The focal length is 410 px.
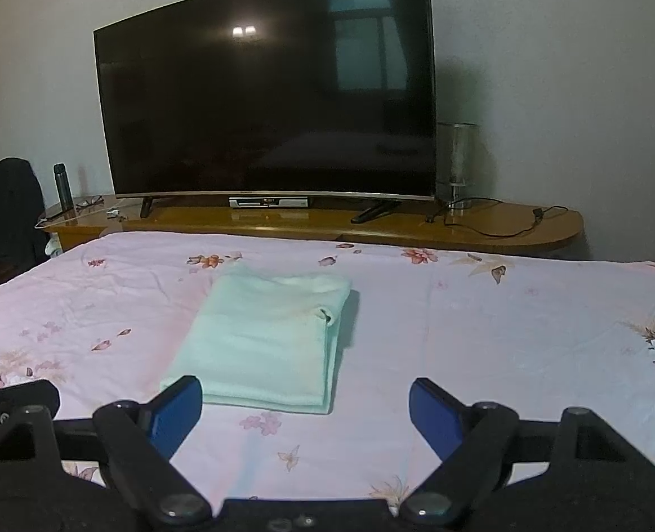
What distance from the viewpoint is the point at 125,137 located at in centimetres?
135.8

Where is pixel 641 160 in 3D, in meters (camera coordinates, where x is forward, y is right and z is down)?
(1.131, 1.088, -0.380)

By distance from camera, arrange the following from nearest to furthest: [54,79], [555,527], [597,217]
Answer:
[555,527] → [597,217] → [54,79]

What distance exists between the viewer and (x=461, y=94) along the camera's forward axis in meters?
1.255

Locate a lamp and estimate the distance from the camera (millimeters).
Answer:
(456, 162), 1242 millimeters

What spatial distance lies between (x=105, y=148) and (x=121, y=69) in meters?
0.562

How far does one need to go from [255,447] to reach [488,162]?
4.085 ft

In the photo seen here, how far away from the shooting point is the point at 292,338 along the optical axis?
1.522ft

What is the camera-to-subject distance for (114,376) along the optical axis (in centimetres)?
44.6

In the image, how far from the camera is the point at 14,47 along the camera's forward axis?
62.59 inches

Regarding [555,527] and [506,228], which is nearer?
[555,527]

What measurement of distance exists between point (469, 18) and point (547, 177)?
58.6cm

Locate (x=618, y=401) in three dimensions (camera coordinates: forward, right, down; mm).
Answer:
(374, 329, 146)

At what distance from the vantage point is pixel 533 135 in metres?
1.236

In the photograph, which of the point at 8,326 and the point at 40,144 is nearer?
the point at 8,326

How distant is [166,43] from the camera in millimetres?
1173

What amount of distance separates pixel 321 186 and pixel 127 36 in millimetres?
876

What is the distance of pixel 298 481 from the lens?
317 millimetres
